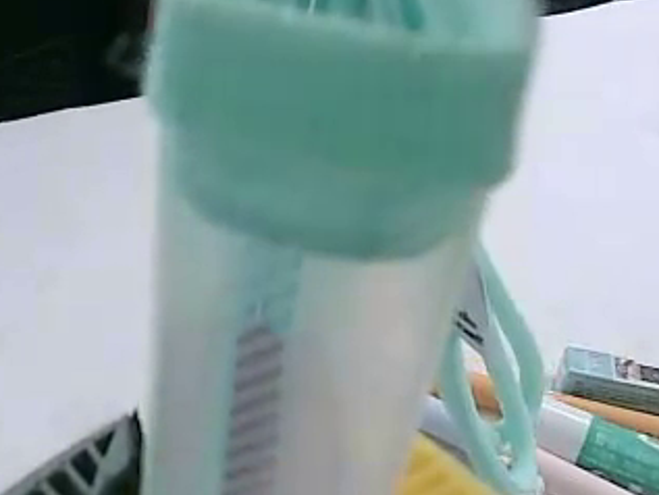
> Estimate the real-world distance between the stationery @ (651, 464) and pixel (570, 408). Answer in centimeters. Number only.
2.9
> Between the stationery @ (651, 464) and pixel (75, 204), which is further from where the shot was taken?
pixel (75, 204)
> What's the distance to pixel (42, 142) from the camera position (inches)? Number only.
17.6
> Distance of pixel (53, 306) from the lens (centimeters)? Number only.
35.4
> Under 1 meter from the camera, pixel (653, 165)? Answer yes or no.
yes
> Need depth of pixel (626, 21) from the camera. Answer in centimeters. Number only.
61.8
